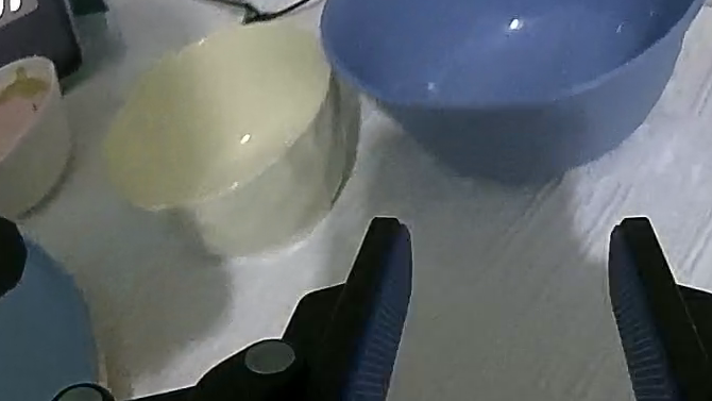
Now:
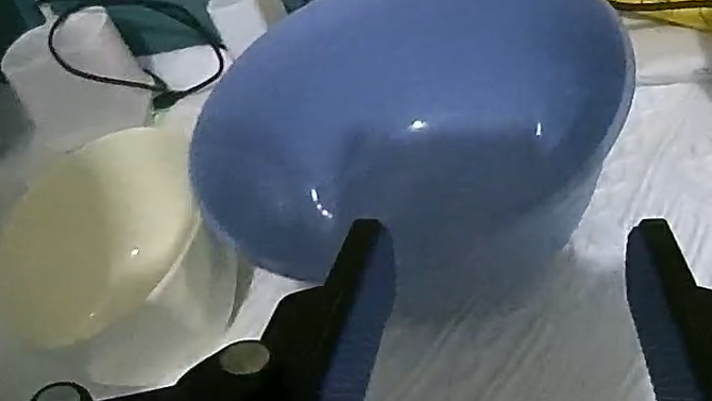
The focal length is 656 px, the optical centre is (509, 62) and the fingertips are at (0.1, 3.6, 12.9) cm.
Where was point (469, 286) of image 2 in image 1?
[560, 160]
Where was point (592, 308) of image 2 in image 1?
[668, 180]
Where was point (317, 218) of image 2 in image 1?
[421, 101]
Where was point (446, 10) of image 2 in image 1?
out of view
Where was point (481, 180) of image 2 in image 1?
[569, 71]
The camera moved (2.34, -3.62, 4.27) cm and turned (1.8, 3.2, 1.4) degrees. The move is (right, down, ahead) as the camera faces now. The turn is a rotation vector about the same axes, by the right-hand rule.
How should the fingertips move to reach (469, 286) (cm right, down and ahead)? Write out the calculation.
Match in image 1: (560, 160)
Lens distortion: too large to triangulate
Estimated depth: about 19.9 cm
Right of the camera: about -1.3 cm
Down from the camera: about 7.1 cm
Offset = (right, down, depth) - fingertips = (-1.3, 7.1, 19.9) - (0.1, 3.6, 12.9) = (-1.4, 3.5, 7.0) cm
Between the fingers? no
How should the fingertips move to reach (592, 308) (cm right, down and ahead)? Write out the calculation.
Match in image 1: (668, 180)
Lens distortion: too large to triangulate
Estimated depth: about 23.6 cm
Right of the camera: about 3.2 cm
Down from the camera: about 9.4 cm
Offset = (right, down, depth) - fingertips = (3.2, 9.4, 23.6) - (0.1, 3.6, 12.9) = (3.1, 5.8, 10.7) cm
Between the fingers? no
